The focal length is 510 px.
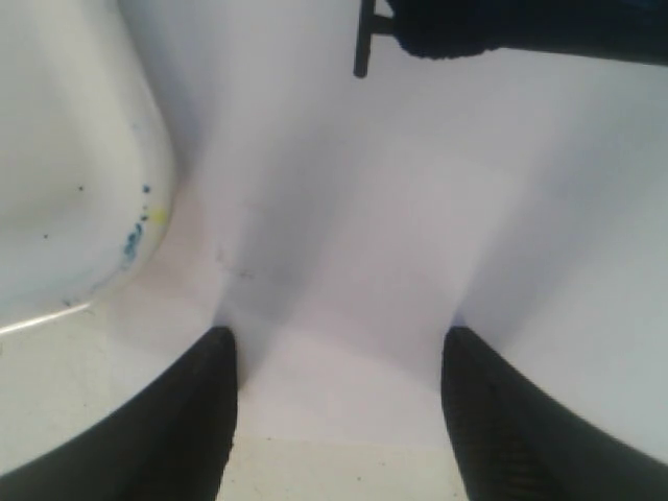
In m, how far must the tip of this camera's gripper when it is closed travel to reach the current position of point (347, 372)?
0.006

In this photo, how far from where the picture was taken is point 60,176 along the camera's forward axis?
0.110 meters

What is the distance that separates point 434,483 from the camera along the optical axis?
134mm

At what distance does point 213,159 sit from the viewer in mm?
110

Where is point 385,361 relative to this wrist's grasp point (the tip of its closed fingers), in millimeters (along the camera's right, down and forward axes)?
(11, 0, 4)

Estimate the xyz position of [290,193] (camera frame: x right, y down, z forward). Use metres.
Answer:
(-0.009, -0.007, 0.112)

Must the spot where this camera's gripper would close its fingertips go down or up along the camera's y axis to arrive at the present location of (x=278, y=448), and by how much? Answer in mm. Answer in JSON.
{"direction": "down", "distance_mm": 25}

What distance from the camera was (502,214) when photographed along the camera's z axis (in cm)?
11.2

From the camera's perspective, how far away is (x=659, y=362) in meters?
0.122

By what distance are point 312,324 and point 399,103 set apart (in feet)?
0.177

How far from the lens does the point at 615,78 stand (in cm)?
10.4

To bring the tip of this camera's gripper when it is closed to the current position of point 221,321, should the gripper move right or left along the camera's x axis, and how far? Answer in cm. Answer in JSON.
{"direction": "left", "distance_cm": 2.8}

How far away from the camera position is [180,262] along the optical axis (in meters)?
0.117

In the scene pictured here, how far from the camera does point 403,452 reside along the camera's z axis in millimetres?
131

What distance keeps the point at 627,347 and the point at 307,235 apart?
0.259 feet

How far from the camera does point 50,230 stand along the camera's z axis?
0.370ft

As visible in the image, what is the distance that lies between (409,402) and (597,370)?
0.045m

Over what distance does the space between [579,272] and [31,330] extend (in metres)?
0.128

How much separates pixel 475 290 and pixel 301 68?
6.2 cm

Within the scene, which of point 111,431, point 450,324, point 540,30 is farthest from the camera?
point 450,324

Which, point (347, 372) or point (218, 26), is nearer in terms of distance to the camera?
point (218, 26)

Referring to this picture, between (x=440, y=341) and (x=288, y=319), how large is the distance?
0.036 metres

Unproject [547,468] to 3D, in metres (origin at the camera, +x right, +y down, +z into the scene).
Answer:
(0.027, 0.031, 0.066)

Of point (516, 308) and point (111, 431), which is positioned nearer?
point (111, 431)

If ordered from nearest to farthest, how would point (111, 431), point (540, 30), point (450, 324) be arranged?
point (111, 431) < point (540, 30) < point (450, 324)

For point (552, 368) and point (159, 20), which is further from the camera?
point (552, 368)

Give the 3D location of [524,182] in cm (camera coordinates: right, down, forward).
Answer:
(4.1, -1.0, 11.0)
